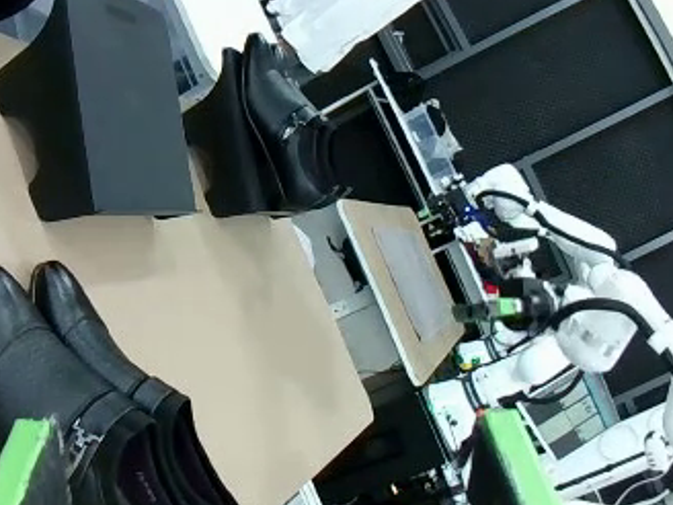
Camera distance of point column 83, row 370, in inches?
20.7 in
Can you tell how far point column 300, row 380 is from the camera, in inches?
42.0 in
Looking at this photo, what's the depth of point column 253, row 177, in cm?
103.6 cm
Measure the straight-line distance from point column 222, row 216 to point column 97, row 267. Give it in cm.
34.6 cm
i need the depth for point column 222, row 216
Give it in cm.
104.8 cm
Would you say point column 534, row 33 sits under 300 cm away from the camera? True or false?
false
